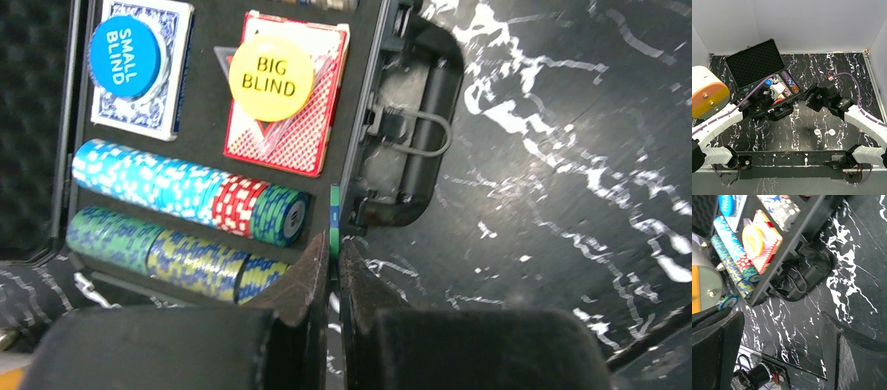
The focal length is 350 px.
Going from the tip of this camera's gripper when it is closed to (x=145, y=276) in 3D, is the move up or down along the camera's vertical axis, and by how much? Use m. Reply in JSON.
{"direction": "down", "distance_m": 0.042}

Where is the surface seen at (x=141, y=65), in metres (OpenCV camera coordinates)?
(-0.124, -0.083, 0.219)

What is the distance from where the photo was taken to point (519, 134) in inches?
9.86

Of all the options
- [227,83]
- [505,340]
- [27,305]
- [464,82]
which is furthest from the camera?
[27,305]

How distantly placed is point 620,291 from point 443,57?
0.210 meters

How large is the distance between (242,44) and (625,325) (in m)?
0.324

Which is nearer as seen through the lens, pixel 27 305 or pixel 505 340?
pixel 505 340

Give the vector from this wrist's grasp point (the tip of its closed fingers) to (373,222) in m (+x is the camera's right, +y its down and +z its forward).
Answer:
(0.025, -0.001, 0.092)

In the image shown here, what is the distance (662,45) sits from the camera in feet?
0.745

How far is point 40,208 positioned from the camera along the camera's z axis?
27.7cm

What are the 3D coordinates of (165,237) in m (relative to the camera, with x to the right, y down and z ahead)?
(-0.123, 0.028, 0.248)

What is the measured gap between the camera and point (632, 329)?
0.253 m

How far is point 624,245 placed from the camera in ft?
0.809

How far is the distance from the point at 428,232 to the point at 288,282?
0.199m

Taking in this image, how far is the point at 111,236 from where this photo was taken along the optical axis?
9.82 inches

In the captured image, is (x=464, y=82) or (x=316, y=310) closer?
(x=316, y=310)

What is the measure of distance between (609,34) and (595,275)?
0.167 metres

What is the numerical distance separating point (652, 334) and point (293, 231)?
0.267 metres

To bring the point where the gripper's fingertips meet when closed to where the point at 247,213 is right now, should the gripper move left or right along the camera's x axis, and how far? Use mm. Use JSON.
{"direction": "left", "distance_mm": 56}

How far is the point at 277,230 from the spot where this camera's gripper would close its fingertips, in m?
0.082

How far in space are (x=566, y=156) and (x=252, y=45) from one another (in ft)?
0.731

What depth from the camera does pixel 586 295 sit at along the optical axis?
10.06 inches

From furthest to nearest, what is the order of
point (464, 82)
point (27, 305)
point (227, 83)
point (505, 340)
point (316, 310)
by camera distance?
point (27, 305) → point (464, 82) → point (227, 83) → point (316, 310) → point (505, 340)

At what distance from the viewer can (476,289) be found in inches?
10.65

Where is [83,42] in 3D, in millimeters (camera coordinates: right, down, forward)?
(-185, -113, 251)

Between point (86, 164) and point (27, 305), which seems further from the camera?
point (27, 305)

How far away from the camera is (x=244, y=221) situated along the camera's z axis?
0.225 meters
